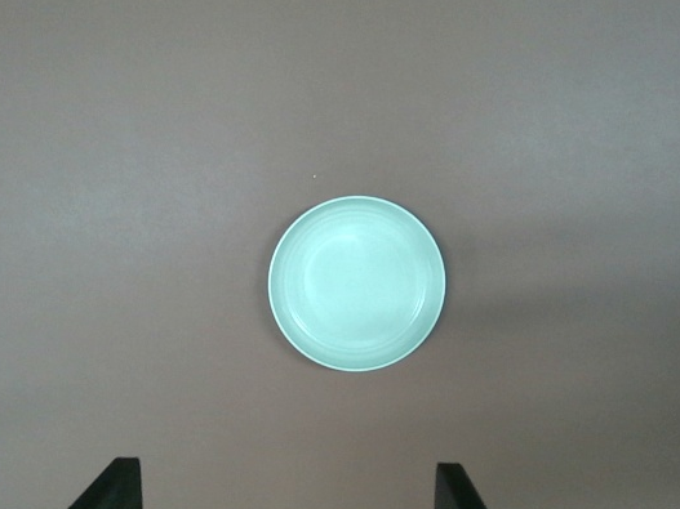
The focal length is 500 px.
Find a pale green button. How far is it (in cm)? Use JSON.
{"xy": [358, 271], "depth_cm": 53.2}
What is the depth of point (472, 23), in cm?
48.5
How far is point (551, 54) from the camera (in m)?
0.485
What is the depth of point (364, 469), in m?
0.568
